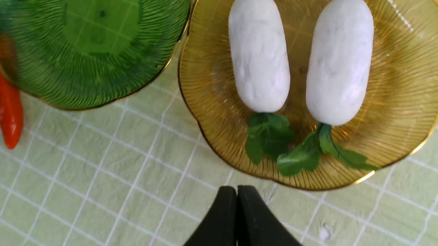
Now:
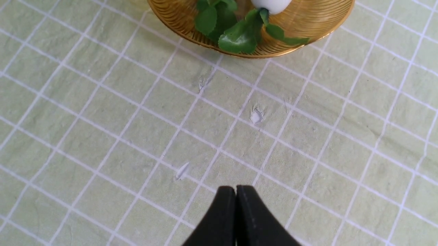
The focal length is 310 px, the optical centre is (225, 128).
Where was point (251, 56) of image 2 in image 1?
[315, 182]
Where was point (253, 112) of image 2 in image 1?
[321, 229]
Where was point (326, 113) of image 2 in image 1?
[406, 229]
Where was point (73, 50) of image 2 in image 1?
[140, 172]
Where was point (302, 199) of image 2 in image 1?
out of view
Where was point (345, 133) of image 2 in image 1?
out of view
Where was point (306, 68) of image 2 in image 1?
[381, 176]
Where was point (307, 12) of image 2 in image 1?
[380, 109]
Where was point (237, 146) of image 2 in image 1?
out of view
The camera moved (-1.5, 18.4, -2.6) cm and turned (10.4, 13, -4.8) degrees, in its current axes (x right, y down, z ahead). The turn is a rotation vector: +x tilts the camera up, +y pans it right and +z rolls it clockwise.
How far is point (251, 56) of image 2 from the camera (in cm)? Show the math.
Same point in image 1: (315, 182)
Lens distortion: small
Without the rotation = (315, 182) rotated by (-10.4, -13, 4.8) degrees = (238, 244)
Disparity in y = 244 - 56 = 188 px
Pixels from centre = 244 - 128 = 116 px
Depth = (focal length * move down - pixels from centre * move ahead) / disparity = (310 * 18.4 - 116 * (-2.6)) / 188 = (5704 - (-301.6)) / 188 = 6005.6 / 188 = 31.9 cm
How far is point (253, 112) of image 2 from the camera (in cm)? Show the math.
Same point in image 1: (321, 229)
Lens distortion: small
Without the rotation = (321, 229) rotated by (-10.4, -13, 4.8) degrees = (241, 295)
Disparity in y = 295 - 112 = 183 px
Pixels from centre = 295 - 128 = 167 px
Depth = (focal length * move down - pixels from centre * move ahead) / disparity = (310 * 18.4 - 167 * (-2.6)) / 183 = (5704 - (-434.2)) / 183 = 6138.2 / 183 = 33.5 cm
